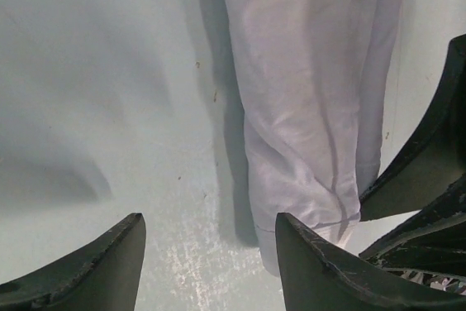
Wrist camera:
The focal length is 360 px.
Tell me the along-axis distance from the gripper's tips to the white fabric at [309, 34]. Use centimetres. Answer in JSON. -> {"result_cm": 6.5}
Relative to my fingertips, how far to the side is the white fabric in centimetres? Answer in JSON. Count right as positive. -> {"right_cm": 4.3}
